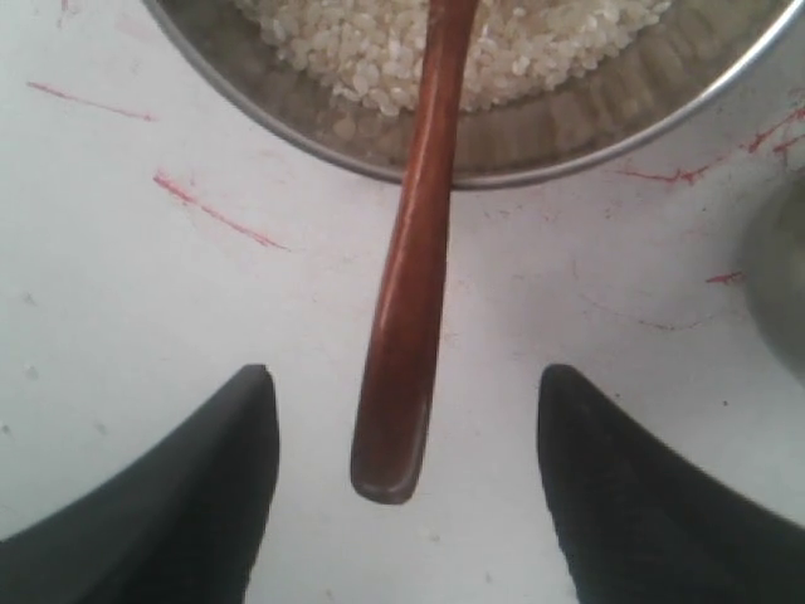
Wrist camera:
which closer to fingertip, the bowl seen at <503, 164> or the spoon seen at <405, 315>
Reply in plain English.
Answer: Looking at the bowl seen at <503, 164> and the spoon seen at <405, 315>, the one closer to the robot's fingers is the spoon.
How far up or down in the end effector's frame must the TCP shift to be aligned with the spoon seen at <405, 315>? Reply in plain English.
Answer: The gripper's vertical error to the spoon seen at <405, 315>, expressed in its own frame, is 2.3 cm up.
